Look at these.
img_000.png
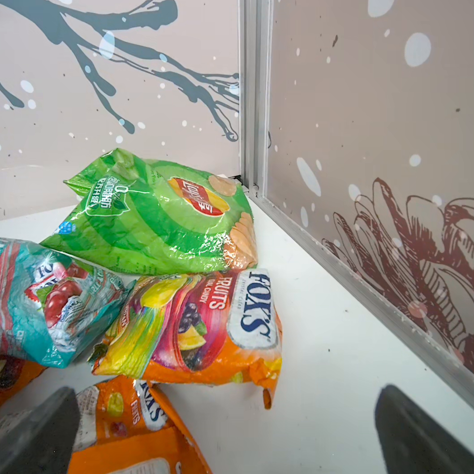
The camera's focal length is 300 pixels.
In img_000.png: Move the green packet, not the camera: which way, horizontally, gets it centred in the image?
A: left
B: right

B: right

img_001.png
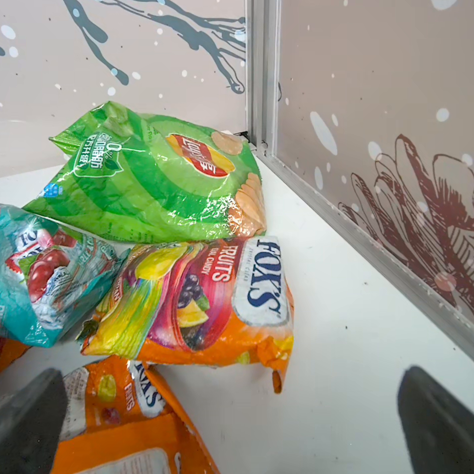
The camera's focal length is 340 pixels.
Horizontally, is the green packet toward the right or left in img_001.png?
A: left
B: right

A: left

